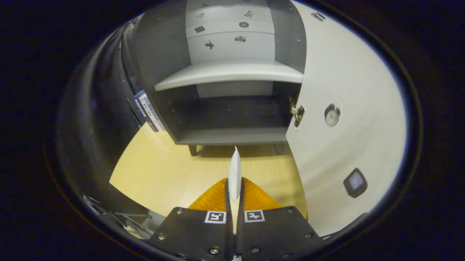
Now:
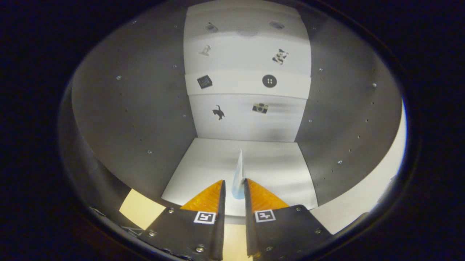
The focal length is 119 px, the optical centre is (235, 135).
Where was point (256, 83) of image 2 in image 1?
[234, 26]
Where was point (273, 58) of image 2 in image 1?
[244, 15]
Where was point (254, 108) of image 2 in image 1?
[236, 39]
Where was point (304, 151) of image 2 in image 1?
[280, 60]
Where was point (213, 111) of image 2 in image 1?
[205, 44]
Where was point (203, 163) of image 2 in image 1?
[197, 68]
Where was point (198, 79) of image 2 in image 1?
[195, 29]
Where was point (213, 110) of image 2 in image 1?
[205, 44]
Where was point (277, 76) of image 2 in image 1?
[249, 22]
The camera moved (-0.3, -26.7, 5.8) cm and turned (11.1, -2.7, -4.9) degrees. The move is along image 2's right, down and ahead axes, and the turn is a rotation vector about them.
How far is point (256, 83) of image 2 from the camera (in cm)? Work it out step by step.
Same point in image 1: (234, 26)
Lens distortion: too large to triangulate
Depth ≈ 28.5 cm
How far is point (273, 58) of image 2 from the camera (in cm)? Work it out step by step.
Same point in image 1: (244, 15)
Lens distortion: too large to triangulate
Depth ≈ 23.4 cm
